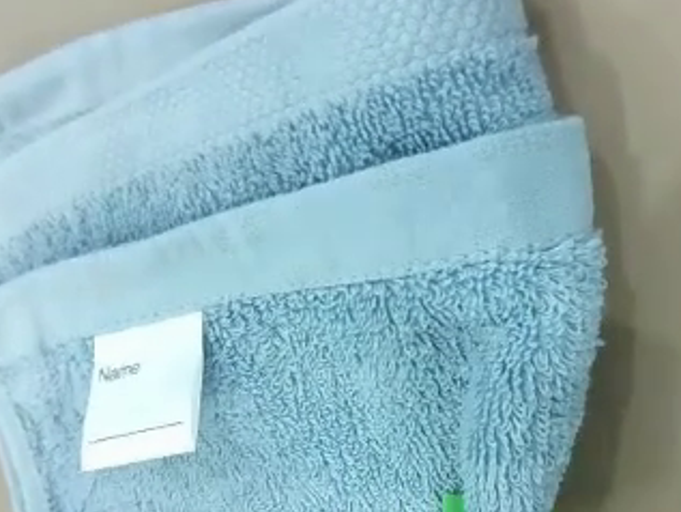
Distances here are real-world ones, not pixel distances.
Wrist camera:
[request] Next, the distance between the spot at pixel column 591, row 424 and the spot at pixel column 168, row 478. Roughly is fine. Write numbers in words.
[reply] Nine centimetres.
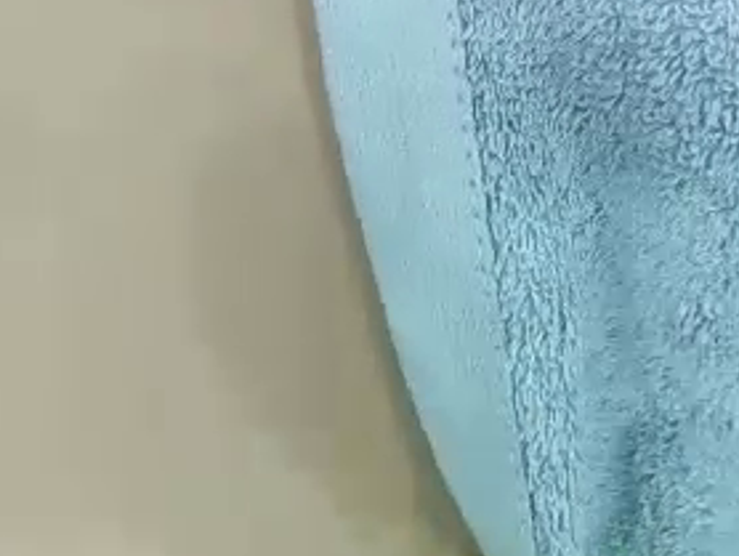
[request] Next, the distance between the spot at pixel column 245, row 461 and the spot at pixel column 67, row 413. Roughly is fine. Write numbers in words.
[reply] Three centimetres.
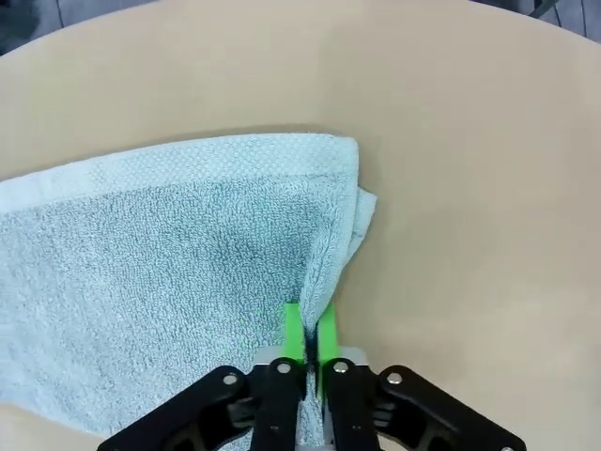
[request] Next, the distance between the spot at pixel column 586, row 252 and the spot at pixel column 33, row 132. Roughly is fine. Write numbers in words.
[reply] Thirty-two centimetres.
